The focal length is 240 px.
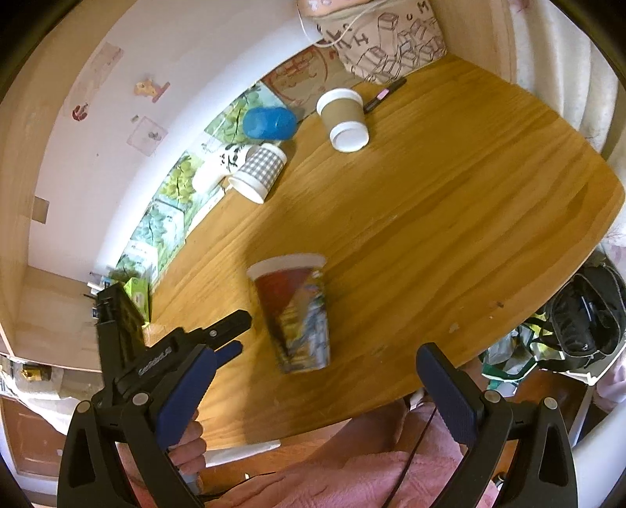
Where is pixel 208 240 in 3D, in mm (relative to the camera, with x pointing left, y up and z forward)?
(217, 71, 448)

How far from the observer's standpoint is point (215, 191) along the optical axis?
476mm

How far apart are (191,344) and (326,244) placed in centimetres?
20.9

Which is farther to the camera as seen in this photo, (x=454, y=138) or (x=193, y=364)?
(x=454, y=138)

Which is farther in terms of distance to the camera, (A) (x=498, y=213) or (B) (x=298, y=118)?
(B) (x=298, y=118)

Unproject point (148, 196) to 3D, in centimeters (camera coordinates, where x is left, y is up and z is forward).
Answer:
(40.2, 19.0, 45.3)

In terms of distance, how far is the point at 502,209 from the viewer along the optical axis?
0.654 ft

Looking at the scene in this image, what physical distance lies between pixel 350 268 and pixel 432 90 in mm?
329

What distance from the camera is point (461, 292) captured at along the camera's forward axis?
210 mm

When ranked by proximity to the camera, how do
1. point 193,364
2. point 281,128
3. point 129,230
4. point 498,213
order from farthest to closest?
point 129,230
point 281,128
point 498,213
point 193,364

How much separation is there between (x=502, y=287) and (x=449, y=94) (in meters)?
0.305

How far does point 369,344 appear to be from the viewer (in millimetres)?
247

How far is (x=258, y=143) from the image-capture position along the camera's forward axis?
1.392ft

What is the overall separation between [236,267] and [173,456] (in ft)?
0.994

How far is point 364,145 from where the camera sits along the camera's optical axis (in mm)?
311

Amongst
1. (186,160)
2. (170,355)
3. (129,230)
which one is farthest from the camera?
(129,230)

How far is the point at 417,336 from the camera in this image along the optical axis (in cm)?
22.4

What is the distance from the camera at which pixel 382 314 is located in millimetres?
248

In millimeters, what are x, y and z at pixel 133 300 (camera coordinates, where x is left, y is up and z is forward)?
(483, -66, 502)

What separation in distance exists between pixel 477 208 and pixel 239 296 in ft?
1.140

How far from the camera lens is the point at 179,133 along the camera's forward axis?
14.74 inches

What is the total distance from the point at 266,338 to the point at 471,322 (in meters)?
0.254

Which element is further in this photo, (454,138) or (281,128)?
(281,128)
